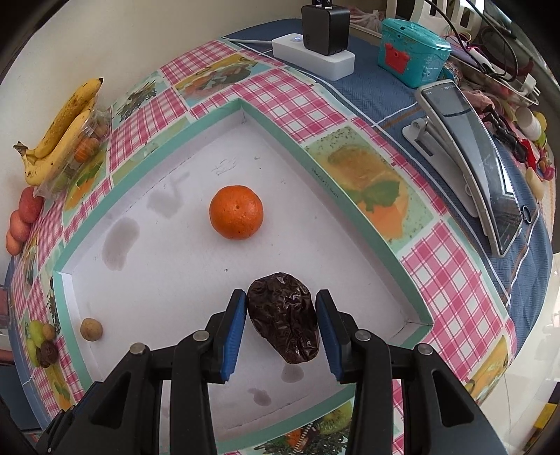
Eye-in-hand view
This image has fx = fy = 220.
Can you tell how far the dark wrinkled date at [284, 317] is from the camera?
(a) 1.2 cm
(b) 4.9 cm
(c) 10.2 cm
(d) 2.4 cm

(c) 10.2 cm

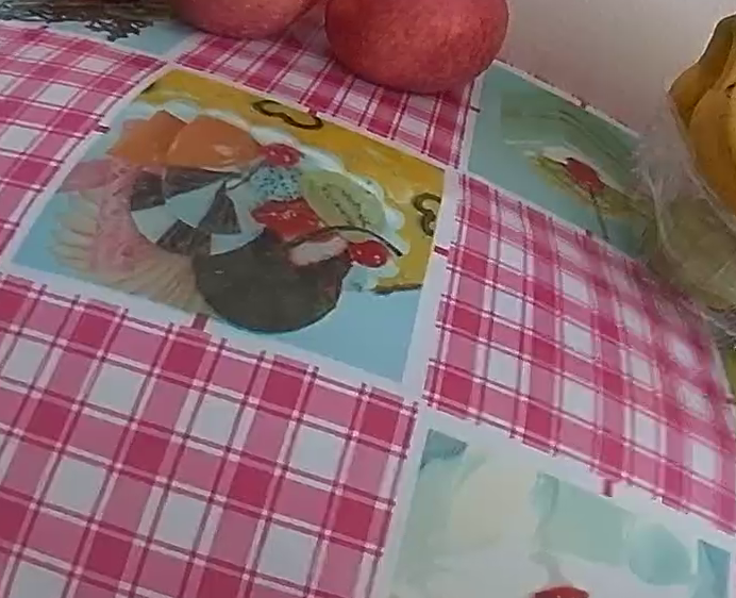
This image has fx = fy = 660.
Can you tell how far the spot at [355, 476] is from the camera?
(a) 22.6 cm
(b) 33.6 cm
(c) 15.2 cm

(c) 15.2 cm

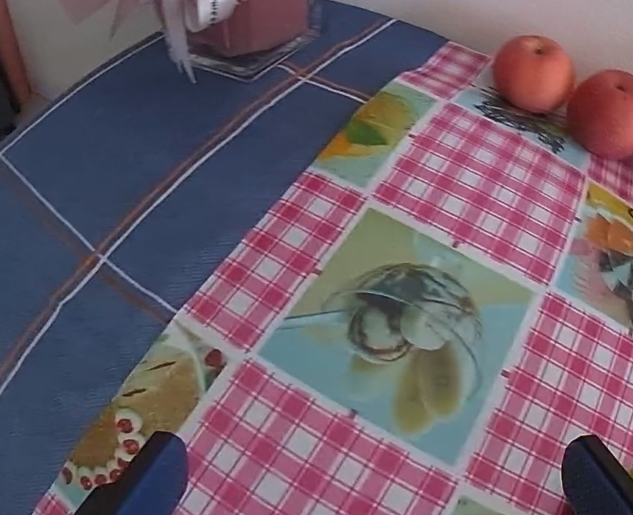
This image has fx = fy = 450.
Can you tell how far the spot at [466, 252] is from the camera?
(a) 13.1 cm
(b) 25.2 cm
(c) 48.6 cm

(b) 25.2 cm

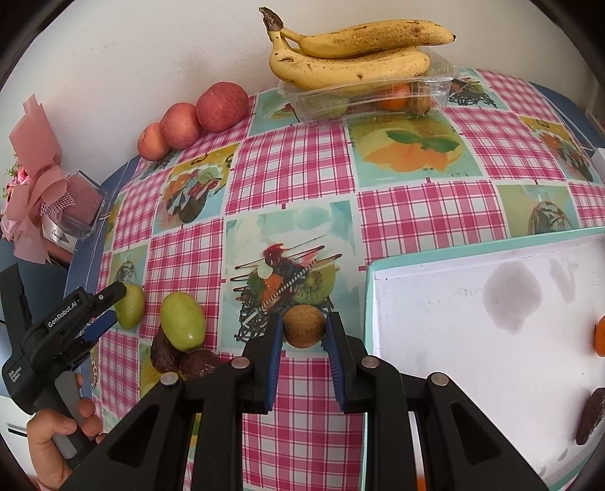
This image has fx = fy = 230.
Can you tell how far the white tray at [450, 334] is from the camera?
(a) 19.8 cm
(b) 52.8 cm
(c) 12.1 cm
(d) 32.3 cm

(c) 12.1 cm

